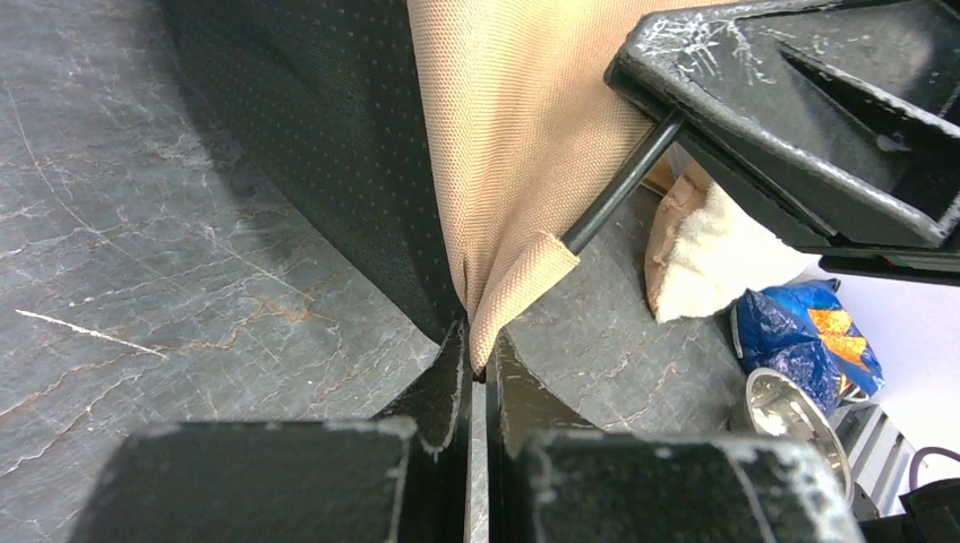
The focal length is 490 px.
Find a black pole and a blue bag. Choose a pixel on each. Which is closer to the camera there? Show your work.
Black pole: pixel (651, 147), depth ~ 12.1 cm
Blue bag: pixel (798, 338), depth ~ 52.0 cm
Compare the depths: 12.1 < 52.0
Answer: black pole
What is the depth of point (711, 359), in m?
0.52
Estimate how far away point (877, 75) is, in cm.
11.6
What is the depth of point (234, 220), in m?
0.33
